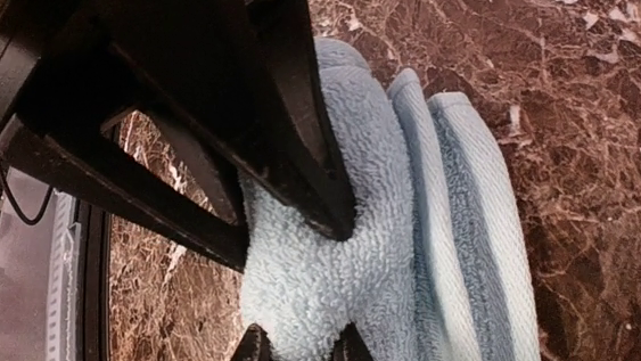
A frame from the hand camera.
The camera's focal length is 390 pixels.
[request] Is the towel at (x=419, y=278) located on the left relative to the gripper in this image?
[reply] no
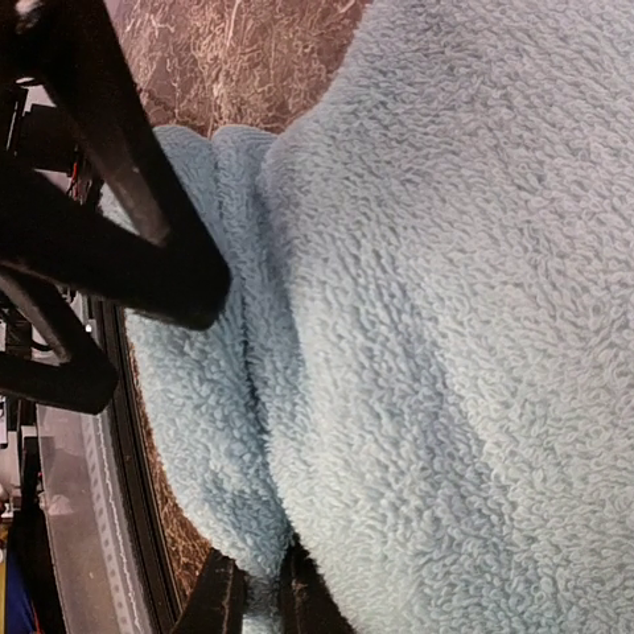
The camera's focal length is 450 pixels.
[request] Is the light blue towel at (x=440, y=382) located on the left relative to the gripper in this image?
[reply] no
